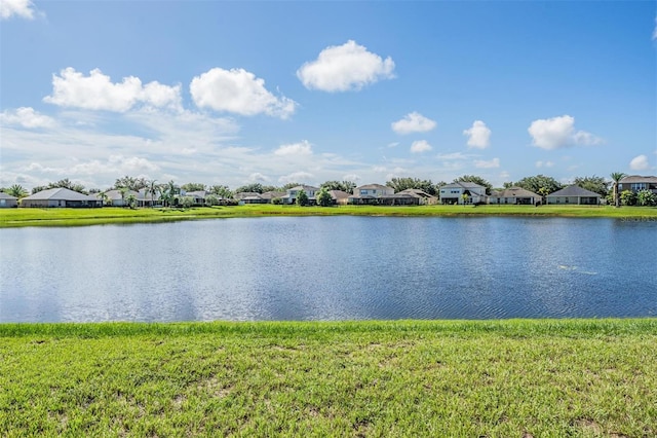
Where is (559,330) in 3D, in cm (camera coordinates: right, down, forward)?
(527, 254, 905)

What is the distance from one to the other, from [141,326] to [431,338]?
22.2 feet

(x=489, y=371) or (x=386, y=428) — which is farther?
(x=489, y=371)

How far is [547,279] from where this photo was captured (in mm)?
18547

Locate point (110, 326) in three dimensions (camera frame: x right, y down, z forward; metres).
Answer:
(-5.21, 2.56, 9.50)

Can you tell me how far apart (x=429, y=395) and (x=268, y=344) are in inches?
137

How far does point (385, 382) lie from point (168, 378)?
3.42 meters

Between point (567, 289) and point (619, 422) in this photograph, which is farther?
point (567, 289)

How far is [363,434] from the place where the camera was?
16.3 feet

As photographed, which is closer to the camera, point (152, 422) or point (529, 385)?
point (152, 422)

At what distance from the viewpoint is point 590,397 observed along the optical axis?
571 centimetres

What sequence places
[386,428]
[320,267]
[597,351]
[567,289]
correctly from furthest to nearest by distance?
[320,267] → [567,289] → [597,351] → [386,428]

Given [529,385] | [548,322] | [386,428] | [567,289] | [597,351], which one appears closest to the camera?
[386,428]

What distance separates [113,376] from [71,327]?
4.12 metres

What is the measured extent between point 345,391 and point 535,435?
8.26 ft

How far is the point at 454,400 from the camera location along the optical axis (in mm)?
5621

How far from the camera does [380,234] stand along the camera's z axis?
132 ft

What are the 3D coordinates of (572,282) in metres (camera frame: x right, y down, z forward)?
(11.02, 2.85, 17.97)

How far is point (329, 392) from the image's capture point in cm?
587

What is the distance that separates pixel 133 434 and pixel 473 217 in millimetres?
67785

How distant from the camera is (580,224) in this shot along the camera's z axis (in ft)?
164

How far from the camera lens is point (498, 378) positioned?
20.6 feet

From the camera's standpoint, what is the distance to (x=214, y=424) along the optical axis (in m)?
5.14
